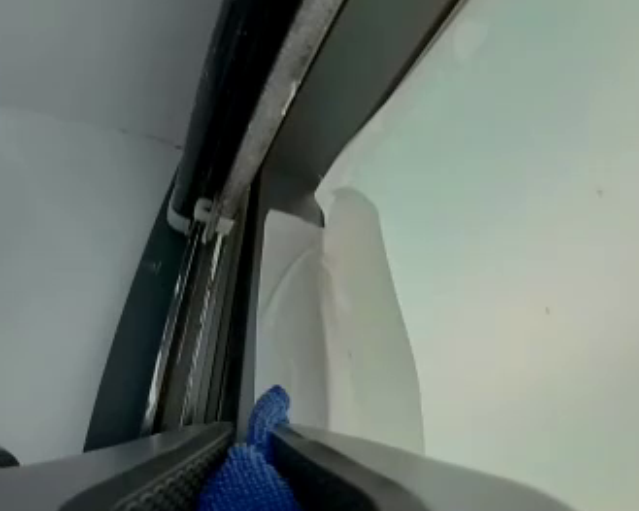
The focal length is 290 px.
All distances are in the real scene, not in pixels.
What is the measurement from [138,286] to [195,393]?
9.2cm

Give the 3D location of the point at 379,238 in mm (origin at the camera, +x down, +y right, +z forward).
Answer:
(-9, 33, 162)

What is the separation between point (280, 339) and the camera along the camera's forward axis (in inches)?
6.05

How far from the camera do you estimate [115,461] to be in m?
0.06

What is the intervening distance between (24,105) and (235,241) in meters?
0.33

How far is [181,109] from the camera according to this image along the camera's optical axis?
0.881 ft

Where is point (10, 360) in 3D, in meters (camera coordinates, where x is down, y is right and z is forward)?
(0.069, -0.202, 0.121)

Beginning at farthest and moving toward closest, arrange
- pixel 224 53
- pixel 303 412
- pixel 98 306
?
pixel 98 306 → pixel 303 412 → pixel 224 53

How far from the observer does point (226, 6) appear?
3.95 inches

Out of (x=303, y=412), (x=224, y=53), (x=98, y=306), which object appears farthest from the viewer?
(x=98, y=306)

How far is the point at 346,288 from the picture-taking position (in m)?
0.17

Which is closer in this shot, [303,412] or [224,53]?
[224,53]

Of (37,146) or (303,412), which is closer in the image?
(303,412)

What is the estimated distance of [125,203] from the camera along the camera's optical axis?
0.23 metres

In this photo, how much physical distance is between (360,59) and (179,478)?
0.708 feet

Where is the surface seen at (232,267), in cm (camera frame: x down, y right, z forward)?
(0.7, -5.1, 16.8)

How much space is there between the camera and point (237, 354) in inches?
5.49

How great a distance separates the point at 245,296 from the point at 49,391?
151 mm

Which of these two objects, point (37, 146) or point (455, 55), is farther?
point (37, 146)

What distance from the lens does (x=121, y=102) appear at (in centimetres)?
24.6

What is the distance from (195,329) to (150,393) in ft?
0.13

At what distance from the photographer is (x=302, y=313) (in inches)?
6.68

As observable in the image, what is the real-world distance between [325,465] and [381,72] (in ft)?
0.66
